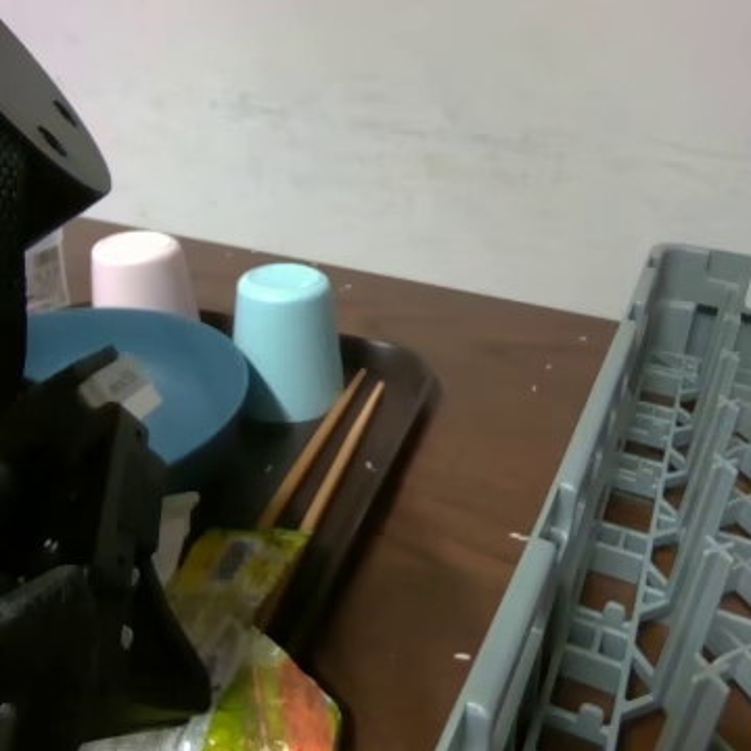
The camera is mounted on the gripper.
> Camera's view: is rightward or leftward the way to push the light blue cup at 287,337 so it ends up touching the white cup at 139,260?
Leftward
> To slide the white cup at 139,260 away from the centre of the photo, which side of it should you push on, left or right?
Right
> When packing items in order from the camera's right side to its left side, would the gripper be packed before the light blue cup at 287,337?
Yes
